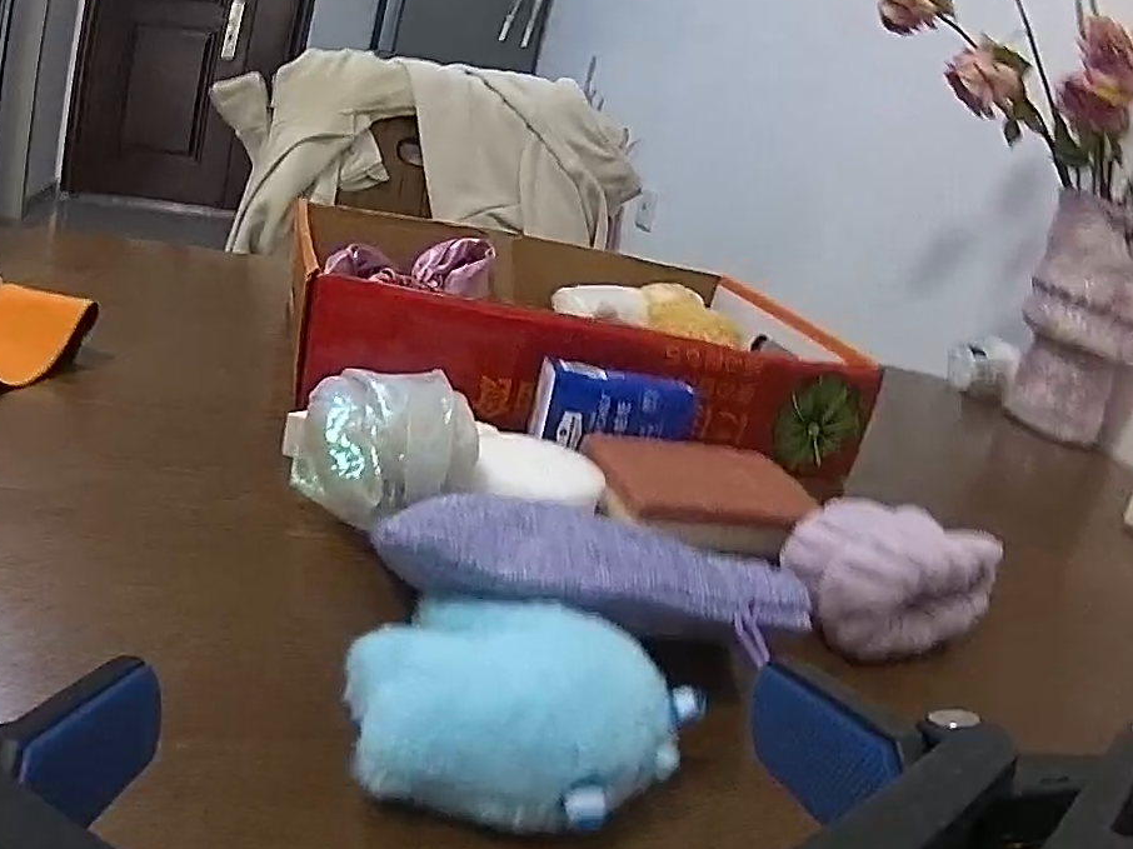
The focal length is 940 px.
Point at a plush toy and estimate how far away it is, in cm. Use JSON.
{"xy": [508, 715], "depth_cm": 21.8}
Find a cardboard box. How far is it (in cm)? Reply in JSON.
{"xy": [799, 399], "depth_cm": 49.2}
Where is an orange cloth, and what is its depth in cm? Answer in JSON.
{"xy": [21, 331], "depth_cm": 43.5}
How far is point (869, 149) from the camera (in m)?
1.264
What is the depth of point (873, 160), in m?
1.254
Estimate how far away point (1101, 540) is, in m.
0.532
